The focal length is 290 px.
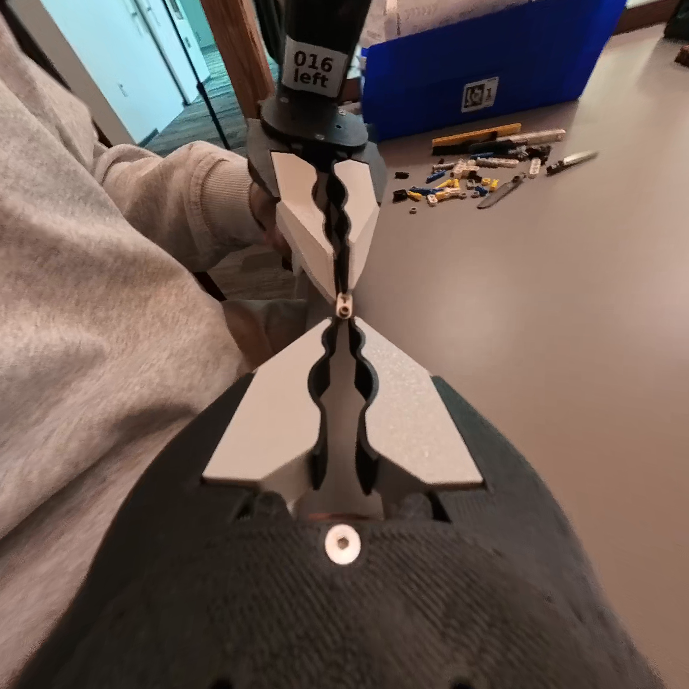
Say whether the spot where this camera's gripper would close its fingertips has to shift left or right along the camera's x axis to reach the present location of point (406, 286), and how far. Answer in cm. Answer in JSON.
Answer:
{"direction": "right", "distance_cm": 5.2}

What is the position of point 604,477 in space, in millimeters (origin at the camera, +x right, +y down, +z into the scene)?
(126, 64, 140)

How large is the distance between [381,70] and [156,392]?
0.433 m

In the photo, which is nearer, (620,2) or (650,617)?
(650,617)

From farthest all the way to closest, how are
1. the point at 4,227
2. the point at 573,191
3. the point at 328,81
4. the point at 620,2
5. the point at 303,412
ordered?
the point at 620,2
the point at 573,191
the point at 328,81
the point at 4,227
the point at 303,412

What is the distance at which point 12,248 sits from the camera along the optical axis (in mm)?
144

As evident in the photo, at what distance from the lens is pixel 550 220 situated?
0.254m

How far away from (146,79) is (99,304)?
508.2 centimetres

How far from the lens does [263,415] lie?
0.080 m

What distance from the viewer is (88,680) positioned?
0.037m

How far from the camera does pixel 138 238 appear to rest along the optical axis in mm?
209

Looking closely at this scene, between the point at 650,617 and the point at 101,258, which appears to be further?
the point at 101,258

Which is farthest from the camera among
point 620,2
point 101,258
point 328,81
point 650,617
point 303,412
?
point 620,2

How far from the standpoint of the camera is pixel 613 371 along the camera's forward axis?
16.8 centimetres

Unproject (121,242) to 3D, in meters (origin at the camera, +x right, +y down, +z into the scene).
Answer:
(-0.145, -0.066, 0.188)

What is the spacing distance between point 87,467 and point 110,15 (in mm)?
5124

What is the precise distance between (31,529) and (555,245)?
357mm

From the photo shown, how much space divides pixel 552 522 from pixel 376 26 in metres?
0.609

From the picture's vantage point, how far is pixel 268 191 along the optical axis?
0.520ft

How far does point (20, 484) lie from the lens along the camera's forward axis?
110mm

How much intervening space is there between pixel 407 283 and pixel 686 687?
9.13 inches

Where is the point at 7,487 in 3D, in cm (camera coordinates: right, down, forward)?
(-12.6, 5.3, 10.8)

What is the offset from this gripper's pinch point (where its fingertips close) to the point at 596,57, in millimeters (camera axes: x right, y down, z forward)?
(297, -324, 188)

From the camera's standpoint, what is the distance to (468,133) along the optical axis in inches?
14.39

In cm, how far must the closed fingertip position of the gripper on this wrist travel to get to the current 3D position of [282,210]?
6.7

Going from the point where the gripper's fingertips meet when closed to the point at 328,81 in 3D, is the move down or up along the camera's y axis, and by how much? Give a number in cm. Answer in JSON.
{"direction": "up", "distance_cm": 16.1}

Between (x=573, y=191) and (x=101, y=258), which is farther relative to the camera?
(x=573, y=191)
